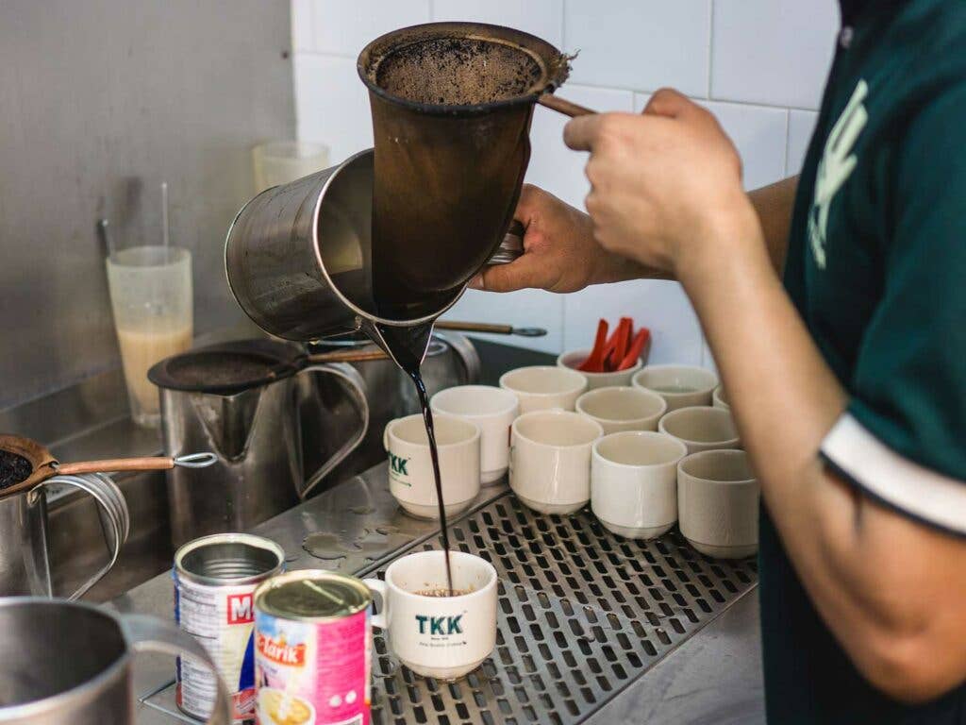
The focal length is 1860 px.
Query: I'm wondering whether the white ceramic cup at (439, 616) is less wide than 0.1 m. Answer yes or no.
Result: yes
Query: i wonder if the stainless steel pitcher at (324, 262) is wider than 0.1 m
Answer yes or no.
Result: yes
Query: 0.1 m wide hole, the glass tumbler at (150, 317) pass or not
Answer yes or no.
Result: yes
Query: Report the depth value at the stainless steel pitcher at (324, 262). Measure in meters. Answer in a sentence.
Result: The distance from the camera to the stainless steel pitcher at (324, 262) comes out to 1.22 m.
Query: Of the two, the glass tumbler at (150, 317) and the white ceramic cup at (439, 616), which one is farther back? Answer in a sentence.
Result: Looking at the glass tumbler at (150, 317) and the white ceramic cup at (439, 616), the one further back is the glass tumbler.
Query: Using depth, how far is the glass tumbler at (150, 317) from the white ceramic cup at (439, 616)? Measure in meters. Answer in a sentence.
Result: The 3D distance between the glass tumbler at (150, 317) and the white ceramic cup at (439, 616) comes to 0.61 m.
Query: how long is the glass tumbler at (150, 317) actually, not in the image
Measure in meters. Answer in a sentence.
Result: End to end, the glass tumbler at (150, 317) spans about 0.16 m.
